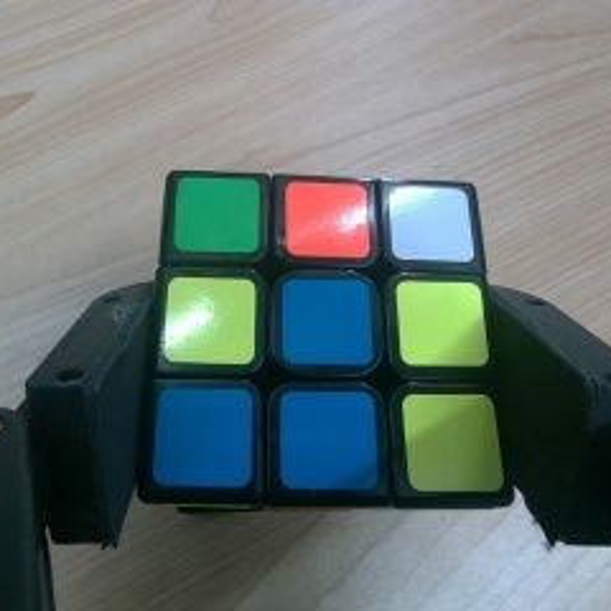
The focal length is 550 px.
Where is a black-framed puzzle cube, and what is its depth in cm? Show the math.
Pixel: (324, 342)
Edge pixels: (154, 339), (487, 339)
Size in pixels = 487 - 154 = 333 px
Physical size ≈ 5.3 cm
Distance from the camera = focal length × physical size / size in pixels = 550 × 5.3 / 333 = 8.8 cm
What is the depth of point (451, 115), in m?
0.18
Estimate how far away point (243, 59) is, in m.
0.18
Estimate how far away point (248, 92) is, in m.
0.17
